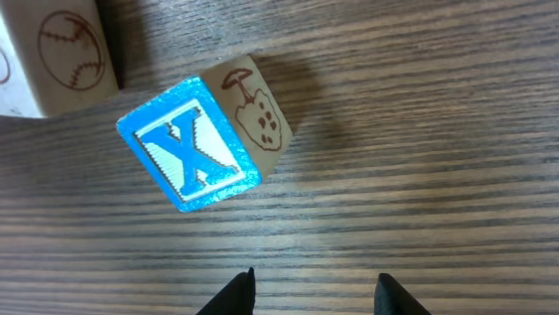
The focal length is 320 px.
Before approaching the circle at (69,42), the arm must first move 0.067 meters left and 0.067 meters up.
The circle at (69,42) has a depth from the camera of 0.088 meters.
